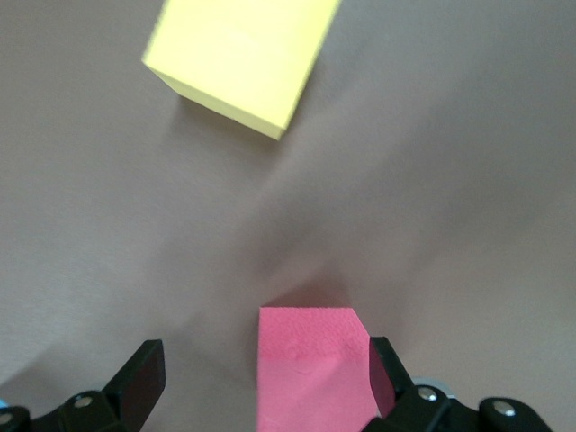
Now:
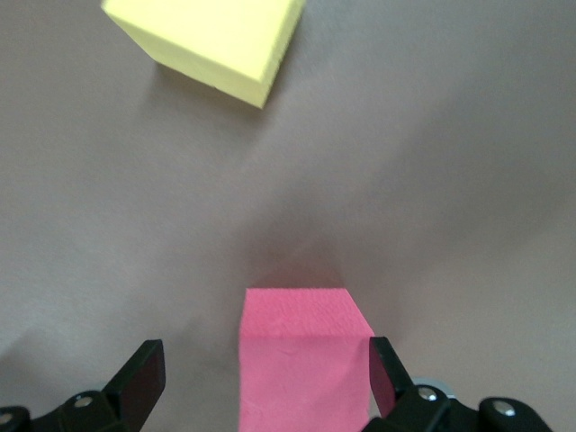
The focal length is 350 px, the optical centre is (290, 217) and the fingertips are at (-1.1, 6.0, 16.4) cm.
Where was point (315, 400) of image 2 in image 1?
[327, 416]
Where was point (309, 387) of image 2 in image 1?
[321, 404]
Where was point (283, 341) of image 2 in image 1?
[298, 362]
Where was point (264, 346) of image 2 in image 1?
[280, 367]
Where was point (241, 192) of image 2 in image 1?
[256, 216]
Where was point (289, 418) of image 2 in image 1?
out of view
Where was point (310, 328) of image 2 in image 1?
[322, 350]
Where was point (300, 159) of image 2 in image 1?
[312, 187]
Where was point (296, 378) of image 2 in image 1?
[309, 396]
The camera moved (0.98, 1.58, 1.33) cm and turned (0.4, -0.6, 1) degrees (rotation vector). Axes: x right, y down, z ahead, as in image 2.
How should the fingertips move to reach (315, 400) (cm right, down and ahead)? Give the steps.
Same point in image 1: (327, 416)
Lens distortion: small
Corrected for the turn = (327, 416) rotated by (-0.4, 0.6, -1) degrees = (334, 419)
Parallax in x = 334 − 315 = 19 px
Pixels from centre = 334 − 290 = 44 px
Depth = (focal length × move right − pixels from centre × move ahead) / parallax = (350 × 0.98 − 44 × 1.33) / 19 = (343 − 58.52) / 19 = 284.48 / 19 = 15.0 cm
Right of the camera = (x − centre x) × depth / focal length = (315 − 290) × 15.0 / 350 = 1.1 cm
Down from the camera = (y − centre y) × depth / focal length = (400 − 217) × 15.0 / 350 = 7.8 cm
Offset = (right, down, depth) − fingertips = (1.1, 7.8, 15.0) − (-1.1, 6.0, 16.4) = (2.2, 1.8, -1.4) cm
Between the fingers? maybe
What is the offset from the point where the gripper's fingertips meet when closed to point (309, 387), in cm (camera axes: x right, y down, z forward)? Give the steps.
Same point in image 1: (321, 404)
Lens distortion: small
Corrected for the turn = (321, 404) rotated by (-0.4, 0.6, -1) degrees = (328, 407)
Parallax in y = 407 − 387 = 20 px
Pixels from centre = 407 − 217 = 190 px
Depth = (focal length × move down − pixels from centre × move ahead) / parallax = (350 × 1.58 − 190 × 1.33) / 20 = (553 − 252.7) / 20 = 300.3 / 20 = 15.0 cm
Right of the camera = (x − centre x) × depth / focal length = (309 − 290) × 15.0 / 350 = 0.8 cm
Down from the camera = (y − centre y) × depth / focal length = (387 − 217) × 15.0 / 350 = 7.3 cm
Offset = (right, down, depth) − fingertips = (0.8, 7.3, 15.0) − (-1.1, 6.0, 16.4) = (1.9, 1.3, -1.4) cm
Between the fingers? maybe
